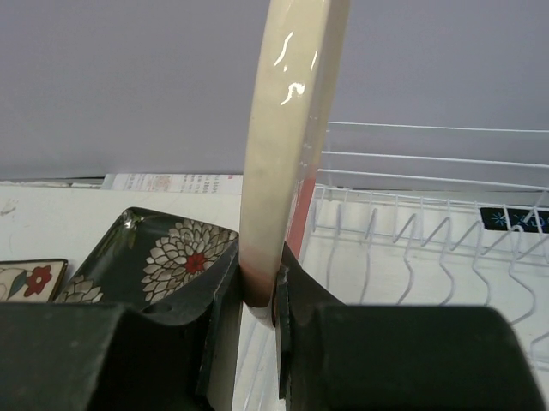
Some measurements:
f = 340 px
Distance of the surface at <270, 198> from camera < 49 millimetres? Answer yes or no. no
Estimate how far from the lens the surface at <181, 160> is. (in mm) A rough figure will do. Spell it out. five hundred thirty-five millimetres
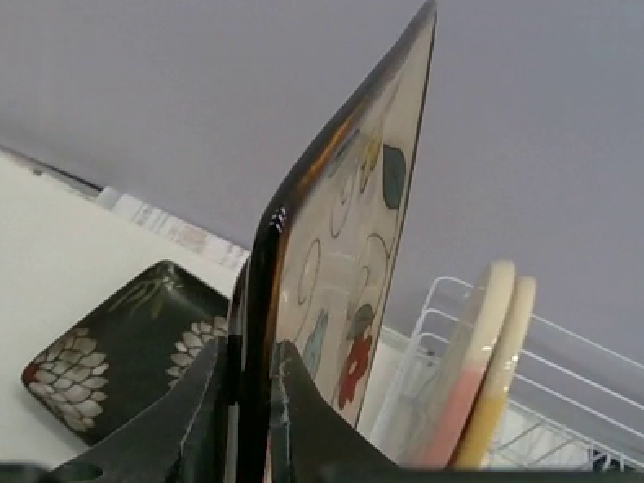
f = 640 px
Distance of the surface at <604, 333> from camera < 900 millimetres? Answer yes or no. yes
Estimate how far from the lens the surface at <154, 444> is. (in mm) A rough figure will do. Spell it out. eighty-three millimetres
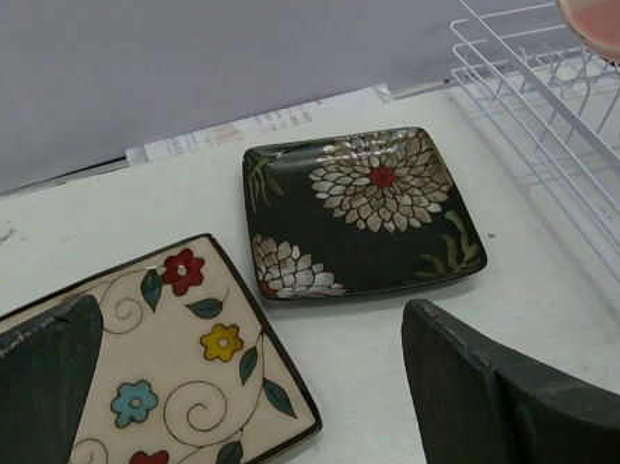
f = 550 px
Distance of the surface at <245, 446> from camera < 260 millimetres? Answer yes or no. no
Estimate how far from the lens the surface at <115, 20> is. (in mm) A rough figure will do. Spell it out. five hundred fifteen millimetres
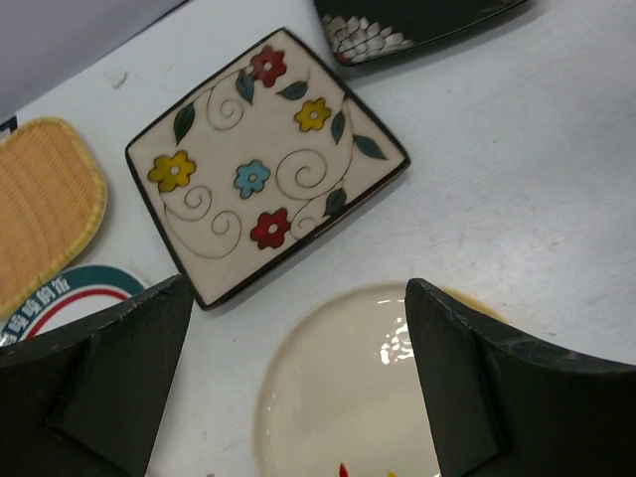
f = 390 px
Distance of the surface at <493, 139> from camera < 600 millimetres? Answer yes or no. yes
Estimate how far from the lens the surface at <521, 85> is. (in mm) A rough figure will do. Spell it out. three hundred nineteen millimetres
